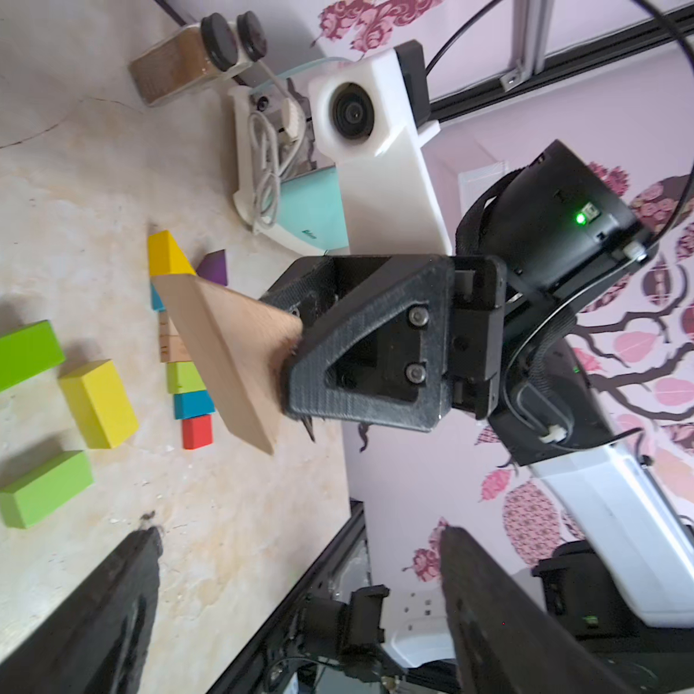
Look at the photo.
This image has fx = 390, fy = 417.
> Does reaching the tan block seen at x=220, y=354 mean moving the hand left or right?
Confirmed: left.
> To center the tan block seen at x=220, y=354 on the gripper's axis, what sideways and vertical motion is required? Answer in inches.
Move 0.8in to the left and 1.4in up.
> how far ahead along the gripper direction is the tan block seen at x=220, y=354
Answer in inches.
I'd say 1.2in.
